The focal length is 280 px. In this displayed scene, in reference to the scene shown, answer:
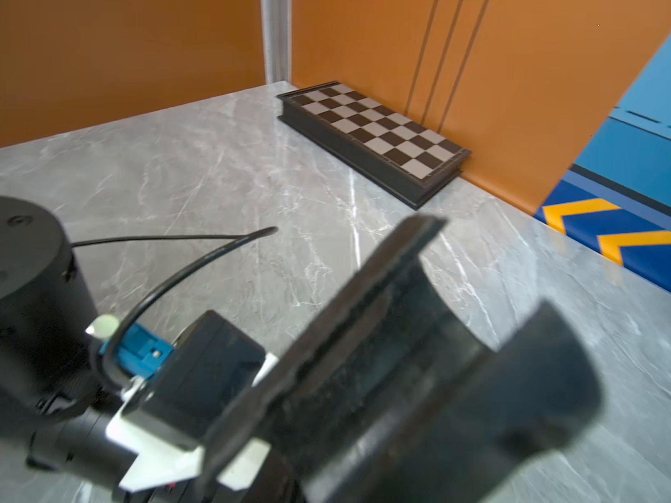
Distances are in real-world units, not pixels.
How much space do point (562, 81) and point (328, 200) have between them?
34.3 centimetres

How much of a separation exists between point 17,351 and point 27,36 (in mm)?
492

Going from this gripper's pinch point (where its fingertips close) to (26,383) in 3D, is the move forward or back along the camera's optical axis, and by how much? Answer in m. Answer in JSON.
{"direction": "forward", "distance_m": 0.028}

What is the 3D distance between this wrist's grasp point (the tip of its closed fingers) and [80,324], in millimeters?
126

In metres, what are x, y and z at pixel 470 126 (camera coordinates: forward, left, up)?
(0.457, -0.227, 0.196)

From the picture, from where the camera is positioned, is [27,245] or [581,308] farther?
[581,308]

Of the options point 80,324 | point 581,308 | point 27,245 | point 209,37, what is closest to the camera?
point 27,245

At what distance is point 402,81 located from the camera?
49.7cm

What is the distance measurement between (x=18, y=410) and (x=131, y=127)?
0.44 meters

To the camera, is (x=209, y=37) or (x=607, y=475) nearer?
(x=607, y=475)

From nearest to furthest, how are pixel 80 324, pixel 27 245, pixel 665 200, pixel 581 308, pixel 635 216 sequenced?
1. pixel 27 245
2. pixel 80 324
3. pixel 581 308
4. pixel 665 200
5. pixel 635 216

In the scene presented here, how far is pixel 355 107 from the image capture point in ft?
1.67

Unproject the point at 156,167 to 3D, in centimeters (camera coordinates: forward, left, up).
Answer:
(39.7, 24.3, 10.8)

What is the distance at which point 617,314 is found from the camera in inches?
12.60

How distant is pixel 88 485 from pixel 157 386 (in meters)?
0.18

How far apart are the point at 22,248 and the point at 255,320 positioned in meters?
0.18

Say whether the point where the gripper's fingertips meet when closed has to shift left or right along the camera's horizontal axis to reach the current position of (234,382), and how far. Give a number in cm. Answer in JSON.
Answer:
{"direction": "left", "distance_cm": 3.6}

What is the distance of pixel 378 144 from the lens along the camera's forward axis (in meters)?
0.43

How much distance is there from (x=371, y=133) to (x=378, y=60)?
16.1cm

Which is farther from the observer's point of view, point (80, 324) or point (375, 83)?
point (375, 83)

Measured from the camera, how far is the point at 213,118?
1.627ft

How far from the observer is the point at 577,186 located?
1.304 ft

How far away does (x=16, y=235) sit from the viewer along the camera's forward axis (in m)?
0.11

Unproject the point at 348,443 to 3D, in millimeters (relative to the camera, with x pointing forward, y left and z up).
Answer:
(50, -2, -31)

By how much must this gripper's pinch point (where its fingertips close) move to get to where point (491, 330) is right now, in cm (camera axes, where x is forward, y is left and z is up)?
(19.3, -15.8, -2.7)

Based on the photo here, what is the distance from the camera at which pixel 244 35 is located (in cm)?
57.8

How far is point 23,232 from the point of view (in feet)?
0.37
